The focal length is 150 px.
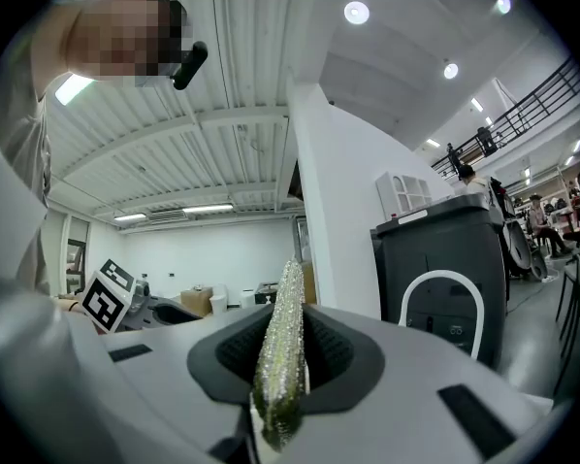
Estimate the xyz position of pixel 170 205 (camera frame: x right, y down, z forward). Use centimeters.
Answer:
(-307.0, -69.5, 313.4)

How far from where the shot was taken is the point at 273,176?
2814 mm

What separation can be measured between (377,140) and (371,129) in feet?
0.960

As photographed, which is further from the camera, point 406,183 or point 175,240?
point 175,240

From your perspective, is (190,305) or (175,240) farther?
(175,240)

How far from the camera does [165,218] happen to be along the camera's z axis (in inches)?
134.94

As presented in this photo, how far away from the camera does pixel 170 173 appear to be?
2.169 meters

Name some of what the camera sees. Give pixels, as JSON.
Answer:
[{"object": "yellow-green scrubber", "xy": [280, 337]}]

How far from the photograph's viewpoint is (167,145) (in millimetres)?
1570

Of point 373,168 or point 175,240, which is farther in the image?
point 175,240

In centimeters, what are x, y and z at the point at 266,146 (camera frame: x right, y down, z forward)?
(-35.3, -128.7, 201.3)

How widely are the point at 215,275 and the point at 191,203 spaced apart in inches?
82.94

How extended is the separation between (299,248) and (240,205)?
2.052m

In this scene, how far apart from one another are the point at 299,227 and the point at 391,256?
202.6 centimetres

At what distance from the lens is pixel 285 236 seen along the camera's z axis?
4397 mm

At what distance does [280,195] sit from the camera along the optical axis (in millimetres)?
3208

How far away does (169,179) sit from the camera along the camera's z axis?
2310mm

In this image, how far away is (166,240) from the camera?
3.869 meters
